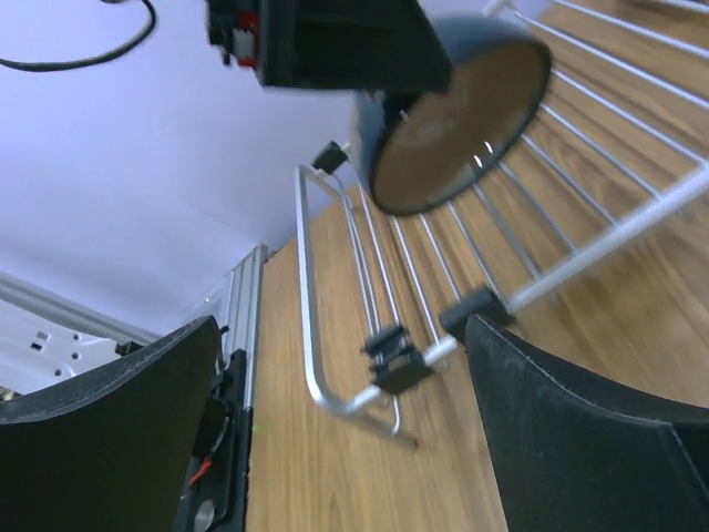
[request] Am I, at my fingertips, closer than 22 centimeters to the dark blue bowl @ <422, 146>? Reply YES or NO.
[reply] YES
